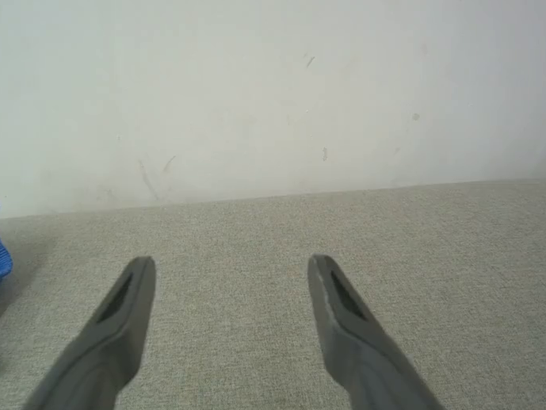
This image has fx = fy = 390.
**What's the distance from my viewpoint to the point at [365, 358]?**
Close to 71mm.

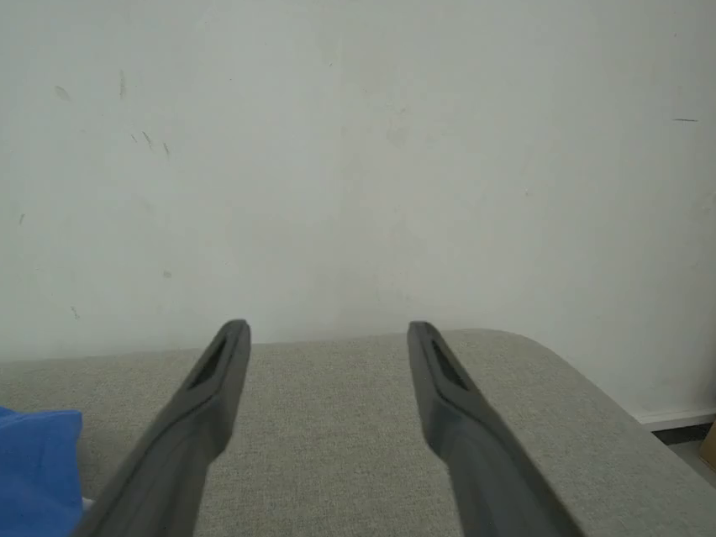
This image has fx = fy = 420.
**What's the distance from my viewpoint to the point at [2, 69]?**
Close to 388mm.

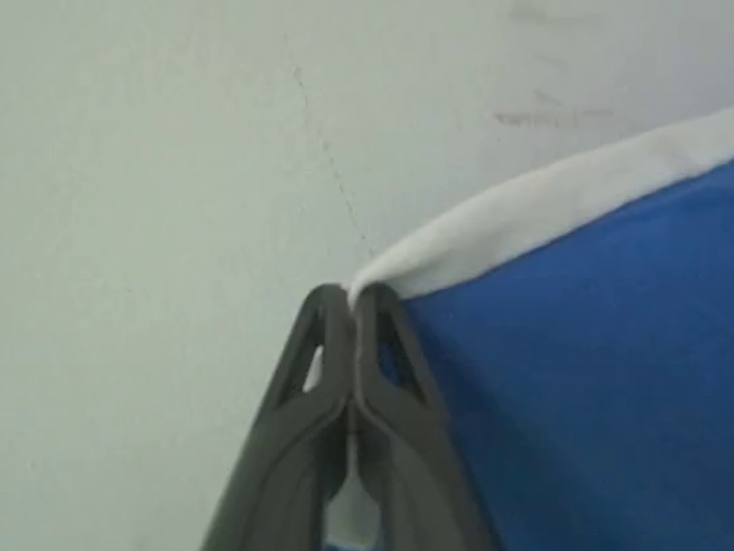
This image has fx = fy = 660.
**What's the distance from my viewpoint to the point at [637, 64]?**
Close to 143mm.

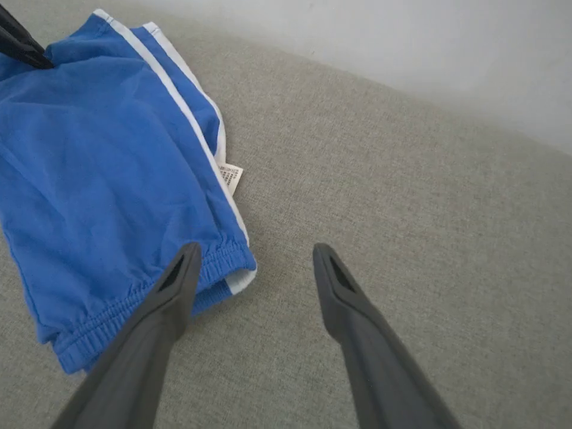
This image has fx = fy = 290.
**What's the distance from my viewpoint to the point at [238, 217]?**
Close to 193mm.

